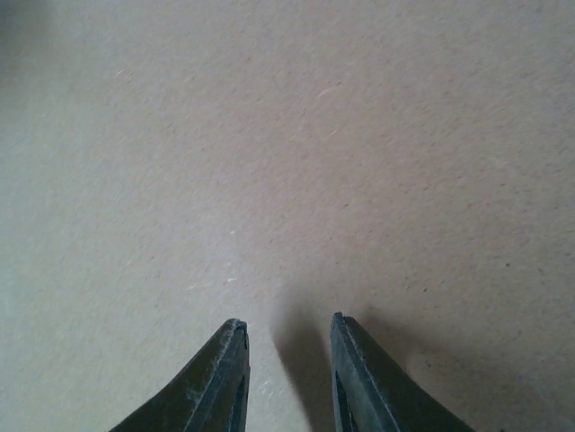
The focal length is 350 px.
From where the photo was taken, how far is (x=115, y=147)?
160 millimetres

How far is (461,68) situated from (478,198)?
0.129 ft

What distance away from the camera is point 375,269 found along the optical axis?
10.6 cm

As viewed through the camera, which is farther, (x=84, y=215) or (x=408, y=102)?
(x=84, y=215)

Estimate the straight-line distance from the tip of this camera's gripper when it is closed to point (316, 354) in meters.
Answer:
0.018

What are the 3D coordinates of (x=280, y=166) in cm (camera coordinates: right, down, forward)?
(-0.3, -1.8, 12.4)

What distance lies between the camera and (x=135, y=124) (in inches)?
6.20

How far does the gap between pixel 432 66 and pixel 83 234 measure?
158mm

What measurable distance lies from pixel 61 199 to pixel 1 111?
0.268 feet

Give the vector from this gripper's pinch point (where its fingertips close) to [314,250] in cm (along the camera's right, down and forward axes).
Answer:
(0.8, -2.2, 1.9)

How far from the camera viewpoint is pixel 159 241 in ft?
0.463

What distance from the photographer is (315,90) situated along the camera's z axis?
12.3 centimetres

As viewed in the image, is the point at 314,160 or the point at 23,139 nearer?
the point at 314,160

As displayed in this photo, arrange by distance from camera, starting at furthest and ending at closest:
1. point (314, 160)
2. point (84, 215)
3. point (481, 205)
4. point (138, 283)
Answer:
point (84, 215)
point (138, 283)
point (314, 160)
point (481, 205)

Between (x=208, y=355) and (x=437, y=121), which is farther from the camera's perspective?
(x=437, y=121)

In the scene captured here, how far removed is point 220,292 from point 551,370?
0.322 ft

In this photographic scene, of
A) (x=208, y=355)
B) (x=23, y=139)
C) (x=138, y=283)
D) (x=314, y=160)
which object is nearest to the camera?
(x=208, y=355)

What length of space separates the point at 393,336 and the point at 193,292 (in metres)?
0.072

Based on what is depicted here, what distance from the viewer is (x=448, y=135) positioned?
103 mm

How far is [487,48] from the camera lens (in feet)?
0.334

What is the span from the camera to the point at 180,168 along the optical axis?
0.142m

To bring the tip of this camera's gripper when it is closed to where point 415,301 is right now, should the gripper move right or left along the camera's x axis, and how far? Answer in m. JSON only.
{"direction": "right", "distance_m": 0.036}

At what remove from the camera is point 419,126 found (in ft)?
0.349

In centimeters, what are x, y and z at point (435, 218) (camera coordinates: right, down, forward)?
(4.2, 0.0, 10.2)

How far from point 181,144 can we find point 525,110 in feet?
0.393

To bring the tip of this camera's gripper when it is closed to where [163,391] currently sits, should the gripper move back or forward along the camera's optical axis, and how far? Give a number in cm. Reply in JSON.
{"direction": "back", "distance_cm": 3.7}

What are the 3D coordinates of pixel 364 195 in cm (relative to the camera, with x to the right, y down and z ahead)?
(2.4, -0.7, 11.1)
